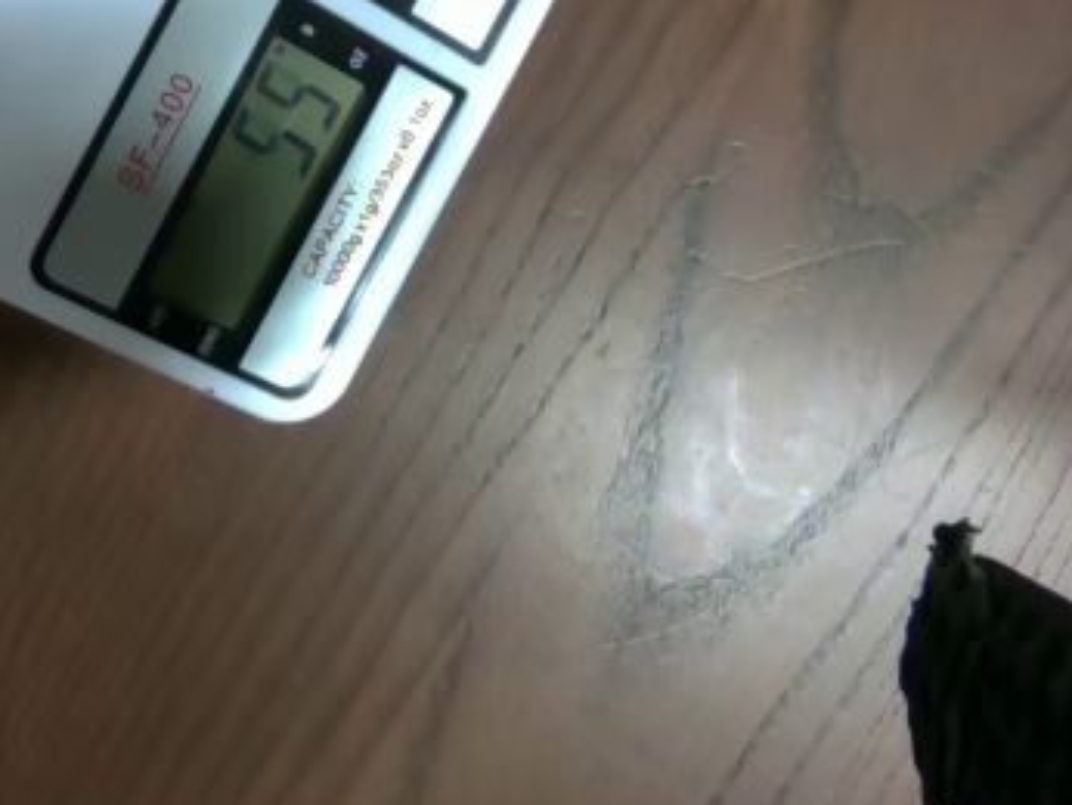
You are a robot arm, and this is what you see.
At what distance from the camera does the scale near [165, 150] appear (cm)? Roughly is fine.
18 cm.
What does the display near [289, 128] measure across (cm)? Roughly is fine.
2 cm.
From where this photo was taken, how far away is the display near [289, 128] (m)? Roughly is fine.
0.18 m.
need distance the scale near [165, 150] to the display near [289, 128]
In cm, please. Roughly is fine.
2 cm.
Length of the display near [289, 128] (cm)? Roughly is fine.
5 cm.
